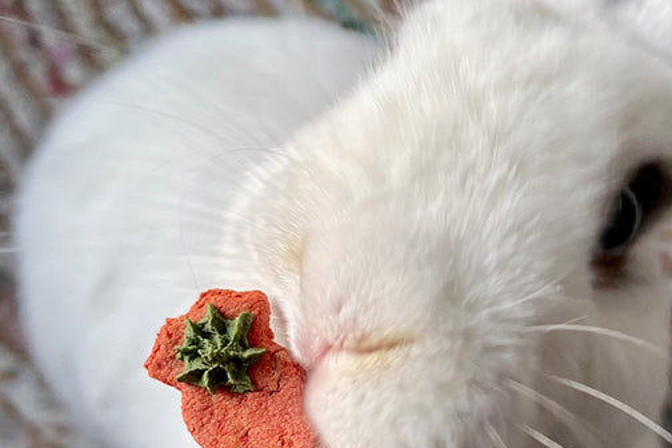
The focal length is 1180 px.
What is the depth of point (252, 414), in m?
0.18
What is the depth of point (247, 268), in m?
0.20
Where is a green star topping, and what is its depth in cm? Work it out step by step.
Pixel: (218, 352)
Edge pixels: (212, 304), (219, 387)
Size in the image = sqrt((219 - 212)^2 + (387 - 304)^2) = 83 px
Actual size: about 1.3 cm
Depth = focal length * actual size / size in the image = 1180 * 1.3 / 83 = 18.5 cm
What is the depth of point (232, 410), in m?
0.18
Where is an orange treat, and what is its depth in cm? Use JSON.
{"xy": [238, 410], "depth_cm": 18.5}
